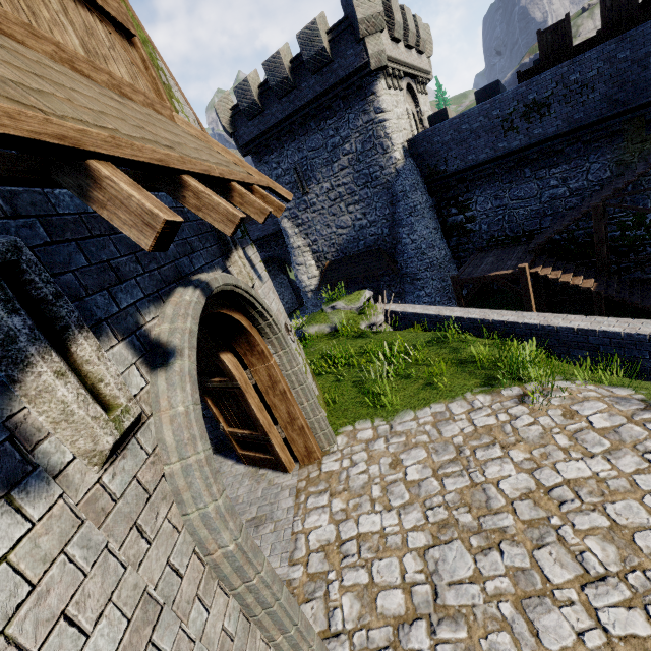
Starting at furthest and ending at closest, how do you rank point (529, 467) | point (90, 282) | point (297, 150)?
point (297, 150) > point (529, 467) > point (90, 282)

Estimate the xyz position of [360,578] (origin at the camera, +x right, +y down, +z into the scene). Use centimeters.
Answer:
(43, 311, 400)

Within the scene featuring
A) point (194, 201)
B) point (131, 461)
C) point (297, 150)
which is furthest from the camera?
point (297, 150)

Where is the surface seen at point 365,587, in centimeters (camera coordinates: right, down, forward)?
(48, 313, 389)

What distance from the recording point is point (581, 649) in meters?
2.83

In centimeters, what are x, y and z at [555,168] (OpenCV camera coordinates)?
(1110, -757, 1569)

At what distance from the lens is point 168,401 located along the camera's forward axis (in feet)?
7.96

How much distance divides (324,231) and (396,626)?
21.2 m

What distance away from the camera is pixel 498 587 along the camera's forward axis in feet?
11.2

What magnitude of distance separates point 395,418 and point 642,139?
16.8 meters

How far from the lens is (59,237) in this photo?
2.15 meters

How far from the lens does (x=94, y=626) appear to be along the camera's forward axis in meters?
1.52

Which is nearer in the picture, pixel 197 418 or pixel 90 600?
pixel 90 600

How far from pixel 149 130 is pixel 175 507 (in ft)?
10.0

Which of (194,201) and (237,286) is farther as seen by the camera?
(237,286)

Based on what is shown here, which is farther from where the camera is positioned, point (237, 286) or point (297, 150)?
point (297, 150)

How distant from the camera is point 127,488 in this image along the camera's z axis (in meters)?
1.98

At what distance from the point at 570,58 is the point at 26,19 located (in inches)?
761

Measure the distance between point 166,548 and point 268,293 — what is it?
4584mm

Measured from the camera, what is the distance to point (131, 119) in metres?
2.61

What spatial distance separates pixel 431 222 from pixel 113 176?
1951 centimetres

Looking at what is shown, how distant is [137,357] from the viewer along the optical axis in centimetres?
245

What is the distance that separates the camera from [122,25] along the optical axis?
4.18m
